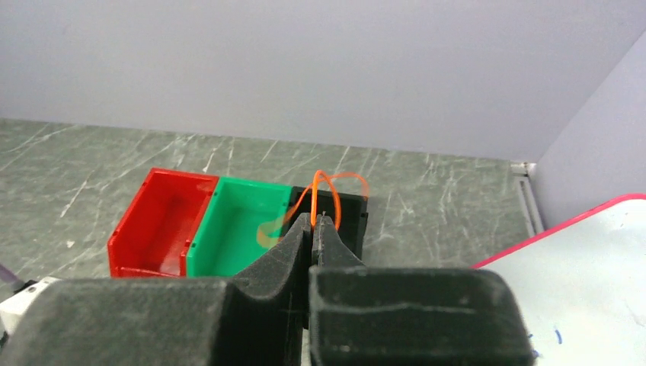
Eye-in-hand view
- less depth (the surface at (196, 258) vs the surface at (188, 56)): The surface at (196, 258)
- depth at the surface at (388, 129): 0.640 m
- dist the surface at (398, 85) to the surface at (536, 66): 0.209 m
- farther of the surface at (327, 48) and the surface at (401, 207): The surface at (401, 207)
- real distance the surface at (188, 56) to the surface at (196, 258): 0.338 m
